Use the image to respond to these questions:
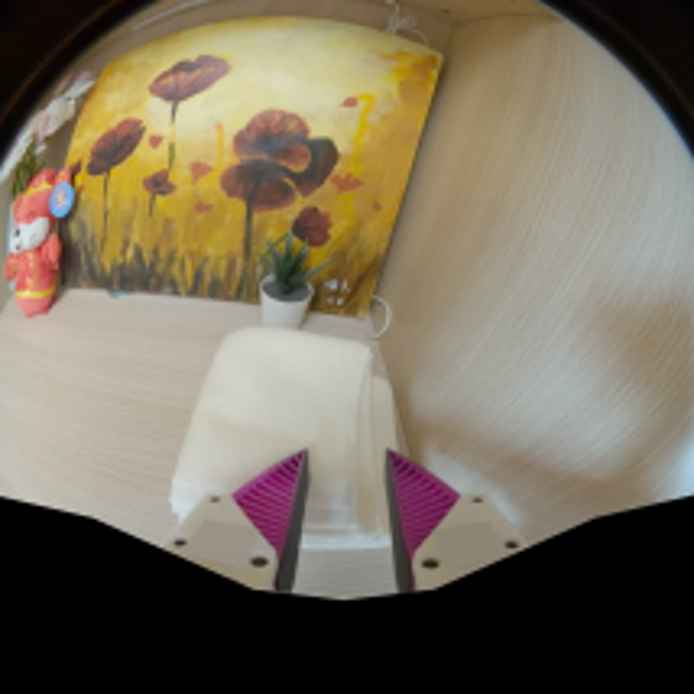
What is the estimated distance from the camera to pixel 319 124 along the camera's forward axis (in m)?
0.228

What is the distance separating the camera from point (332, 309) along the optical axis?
1.218ft

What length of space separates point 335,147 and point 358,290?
180 mm

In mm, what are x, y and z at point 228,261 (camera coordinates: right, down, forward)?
(-139, -101, 304)

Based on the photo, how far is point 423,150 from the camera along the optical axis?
10.27 inches

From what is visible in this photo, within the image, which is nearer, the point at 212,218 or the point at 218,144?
the point at 218,144

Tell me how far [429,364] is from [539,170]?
19.1 cm

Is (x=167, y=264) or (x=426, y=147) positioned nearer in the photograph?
(x=426, y=147)

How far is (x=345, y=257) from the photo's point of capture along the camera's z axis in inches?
12.93

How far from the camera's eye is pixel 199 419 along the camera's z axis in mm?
182

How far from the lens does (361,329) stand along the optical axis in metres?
0.375

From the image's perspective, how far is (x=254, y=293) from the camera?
0.336 m

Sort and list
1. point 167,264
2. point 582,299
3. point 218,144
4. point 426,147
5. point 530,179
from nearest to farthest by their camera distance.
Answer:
point 582,299 → point 530,179 → point 218,144 → point 426,147 → point 167,264

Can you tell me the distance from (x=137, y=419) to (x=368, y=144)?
36.2 centimetres

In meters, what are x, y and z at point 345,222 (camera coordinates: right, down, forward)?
(-0.002, -0.142, 0.302)

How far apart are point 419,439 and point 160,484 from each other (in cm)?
23.7

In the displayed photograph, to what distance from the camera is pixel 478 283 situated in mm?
192

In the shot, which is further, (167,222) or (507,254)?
(167,222)

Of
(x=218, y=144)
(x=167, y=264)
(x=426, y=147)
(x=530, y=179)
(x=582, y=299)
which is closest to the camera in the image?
(x=582, y=299)

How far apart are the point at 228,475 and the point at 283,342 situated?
12.1 cm

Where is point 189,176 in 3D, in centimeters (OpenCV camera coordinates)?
(-17.3, -18.7, 23.4)

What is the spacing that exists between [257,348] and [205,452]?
0.098 metres

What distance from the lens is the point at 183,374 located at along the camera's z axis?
0.252 m
